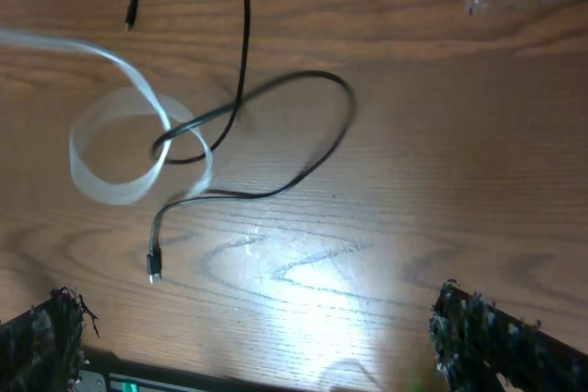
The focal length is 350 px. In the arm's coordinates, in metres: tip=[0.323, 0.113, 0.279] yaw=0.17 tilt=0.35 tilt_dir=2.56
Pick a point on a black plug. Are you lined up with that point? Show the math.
Black plug: pixel (156, 252)
Where the gripper would land: (321, 176)
Gap right in the picture ≈ -0.199 m
Gap up in the picture ≈ -0.104 m
Picture right, in the arm's axes = (cos(yaw), sin(yaw)) = (cos(0.17), sin(0.17)) = (0.986, 0.169)
Picture up, in the arm's axes = (-sin(yaw), cos(yaw)) = (-0.169, 0.986)
Move = gap right × picture right + gap up × picture up = -0.199 × (0.986, 0.169) + (-0.104) × (-0.169, 0.986) = (-0.179, -0.136) m
Target = tip + move = (0.323, 0.113) + (-0.179, -0.136) = (0.144, -0.023) m
Distance to move = √((-0.179)² + (-0.136)²) = 0.225 m
Lined up (within 0.02 m)? 0.225 ≥ 0.02, so no
